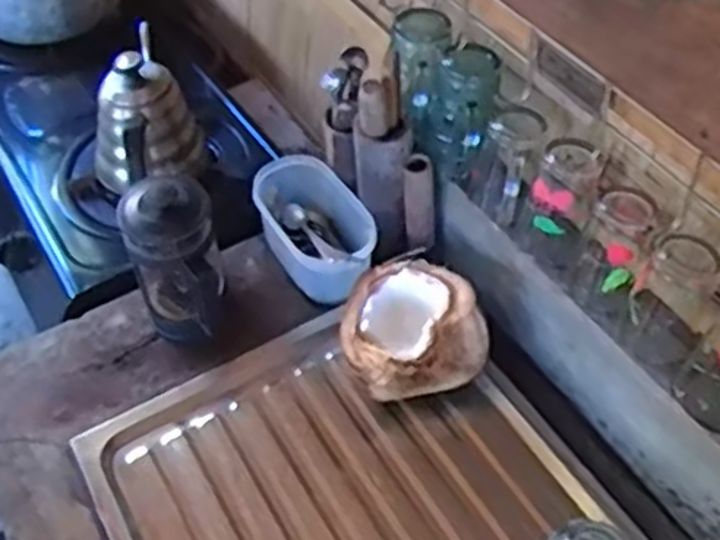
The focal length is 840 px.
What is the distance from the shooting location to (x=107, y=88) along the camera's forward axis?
3.217 ft

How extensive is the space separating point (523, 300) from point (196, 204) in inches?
13.15

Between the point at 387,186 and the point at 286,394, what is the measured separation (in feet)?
0.789

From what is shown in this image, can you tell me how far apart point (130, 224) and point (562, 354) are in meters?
0.435

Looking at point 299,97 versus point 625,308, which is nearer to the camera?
point 625,308

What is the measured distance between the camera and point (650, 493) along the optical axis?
775 millimetres

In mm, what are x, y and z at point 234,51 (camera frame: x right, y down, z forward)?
(-204, -356, 1347)

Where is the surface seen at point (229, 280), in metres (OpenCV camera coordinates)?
(-0.145, 0.011, 0.922)

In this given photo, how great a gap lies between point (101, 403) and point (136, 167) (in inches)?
10.80

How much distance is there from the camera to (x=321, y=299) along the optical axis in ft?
3.047

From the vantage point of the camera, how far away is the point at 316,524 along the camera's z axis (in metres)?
0.771

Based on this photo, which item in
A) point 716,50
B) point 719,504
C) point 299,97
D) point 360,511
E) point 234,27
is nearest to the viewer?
point 716,50

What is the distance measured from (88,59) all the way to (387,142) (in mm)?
699

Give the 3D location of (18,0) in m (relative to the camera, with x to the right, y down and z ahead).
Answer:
(-0.494, -0.389, 1.175)

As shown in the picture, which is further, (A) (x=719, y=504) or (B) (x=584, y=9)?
(A) (x=719, y=504)

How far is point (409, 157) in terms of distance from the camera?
0.852 m

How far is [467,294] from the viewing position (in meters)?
0.800

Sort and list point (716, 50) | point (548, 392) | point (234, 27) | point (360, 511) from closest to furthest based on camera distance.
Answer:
point (716, 50), point (360, 511), point (548, 392), point (234, 27)

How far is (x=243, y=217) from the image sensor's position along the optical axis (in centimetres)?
105.4

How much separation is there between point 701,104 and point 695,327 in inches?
11.59

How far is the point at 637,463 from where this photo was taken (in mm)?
774

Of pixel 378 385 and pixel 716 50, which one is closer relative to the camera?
pixel 716 50

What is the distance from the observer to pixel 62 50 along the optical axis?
1.287 metres
